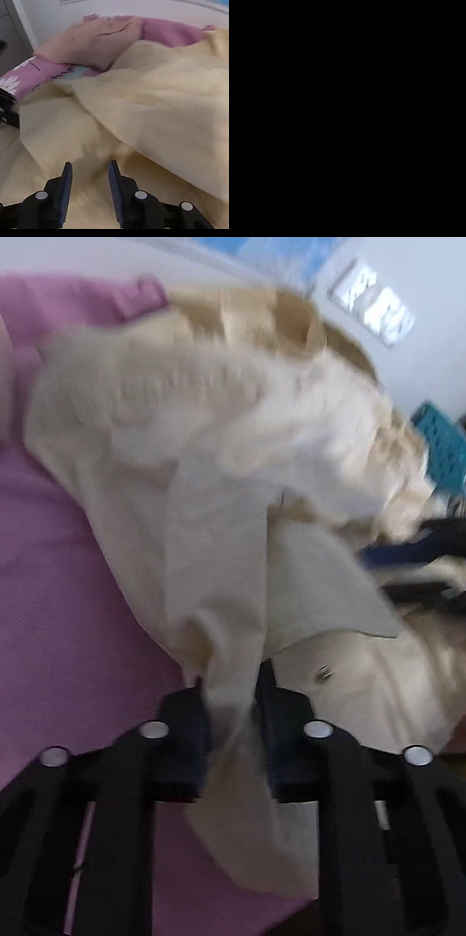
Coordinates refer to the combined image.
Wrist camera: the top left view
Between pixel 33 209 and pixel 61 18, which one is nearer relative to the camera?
pixel 33 209

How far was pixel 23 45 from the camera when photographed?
3.930 feet

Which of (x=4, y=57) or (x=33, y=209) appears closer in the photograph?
(x=33, y=209)

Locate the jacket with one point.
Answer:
(164, 117)

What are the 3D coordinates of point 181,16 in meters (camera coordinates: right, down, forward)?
(0.178, -0.246, 0.312)

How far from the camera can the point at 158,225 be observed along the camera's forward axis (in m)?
0.05

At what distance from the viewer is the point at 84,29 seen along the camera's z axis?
0.41m

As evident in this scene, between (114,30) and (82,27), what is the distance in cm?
11.4

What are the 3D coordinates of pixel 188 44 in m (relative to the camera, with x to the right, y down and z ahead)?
(0.183, -0.167, 0.318)

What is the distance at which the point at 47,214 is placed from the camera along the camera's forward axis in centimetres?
5.8

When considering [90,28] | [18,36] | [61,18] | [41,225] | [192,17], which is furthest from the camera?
[18,36]

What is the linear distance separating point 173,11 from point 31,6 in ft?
3.31

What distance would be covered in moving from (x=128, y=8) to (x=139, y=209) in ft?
1.69

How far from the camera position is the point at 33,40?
3.651ft

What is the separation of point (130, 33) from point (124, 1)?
5.97 inches

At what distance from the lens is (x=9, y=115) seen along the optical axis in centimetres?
18.1

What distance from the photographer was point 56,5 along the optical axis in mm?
639

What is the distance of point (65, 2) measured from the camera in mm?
580
